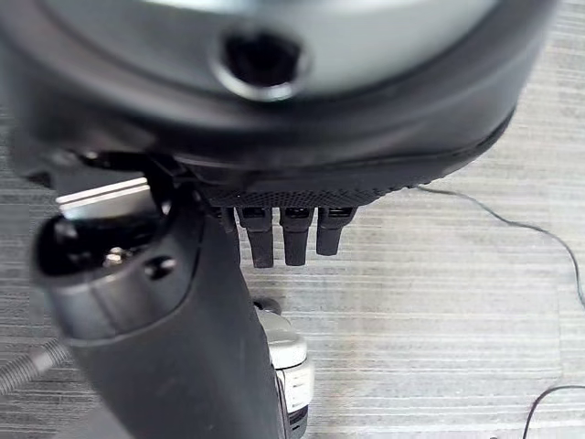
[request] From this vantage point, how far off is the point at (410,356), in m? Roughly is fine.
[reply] 0.57 meters
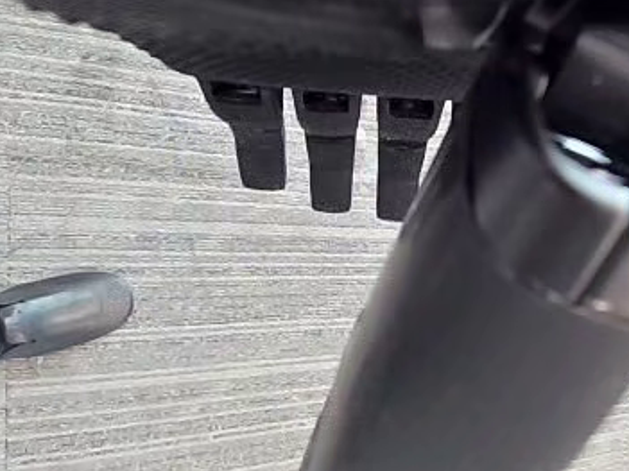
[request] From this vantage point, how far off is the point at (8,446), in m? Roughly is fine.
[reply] 0.58 meters
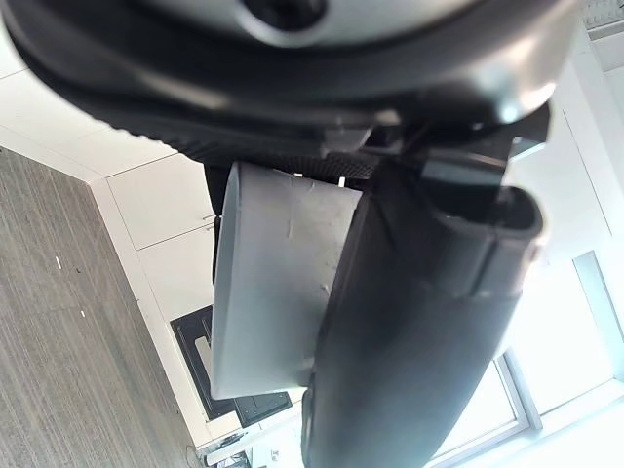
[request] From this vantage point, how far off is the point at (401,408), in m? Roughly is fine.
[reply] 0.07 meters
